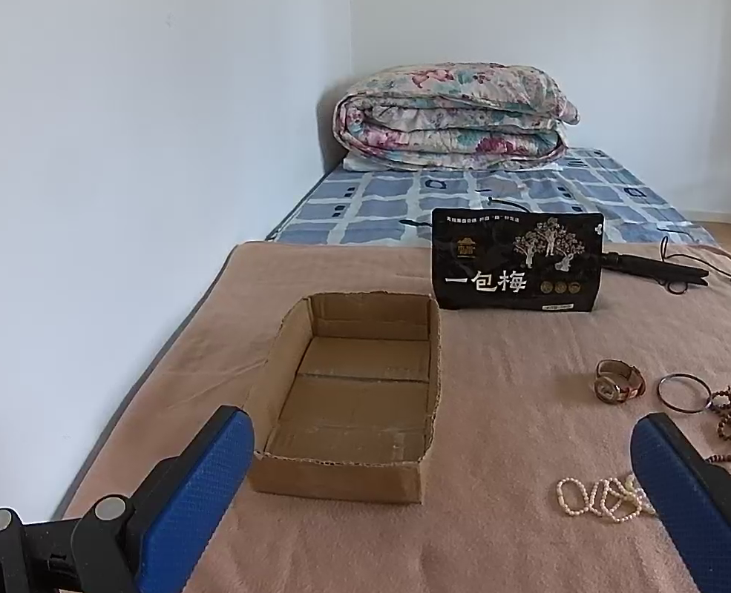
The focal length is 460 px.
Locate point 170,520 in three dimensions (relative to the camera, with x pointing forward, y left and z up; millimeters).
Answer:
(77, 40, -44)

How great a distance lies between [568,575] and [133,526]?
33.8 centimetres

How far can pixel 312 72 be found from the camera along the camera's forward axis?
119.8cm

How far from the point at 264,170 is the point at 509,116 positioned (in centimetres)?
76.0

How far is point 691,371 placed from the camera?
453 millimetres

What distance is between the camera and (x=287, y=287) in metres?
0.72

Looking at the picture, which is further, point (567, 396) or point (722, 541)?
point (567, 396)

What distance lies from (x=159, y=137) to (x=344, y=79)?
3.908 feet

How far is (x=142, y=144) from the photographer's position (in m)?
0.53

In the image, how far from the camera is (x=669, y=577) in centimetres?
25.3

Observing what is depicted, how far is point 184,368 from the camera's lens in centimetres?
55.9

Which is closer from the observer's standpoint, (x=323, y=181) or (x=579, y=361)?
(x=579, y=361)

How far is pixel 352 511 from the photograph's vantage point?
0.37 metres

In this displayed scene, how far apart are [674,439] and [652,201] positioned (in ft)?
4.09

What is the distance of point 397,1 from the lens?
1528 mm

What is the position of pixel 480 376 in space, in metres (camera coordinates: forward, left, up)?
(0.506, -0.129, -0.093)

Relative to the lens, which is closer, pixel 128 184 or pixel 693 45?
pixel 128 184

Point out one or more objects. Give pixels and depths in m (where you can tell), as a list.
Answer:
- pearl bracelet (596, 496)
- dark bangle (683, 392)
- watch (618, 381): 0.463 m
- empty open cardboard box (355, 402): 0.484 m
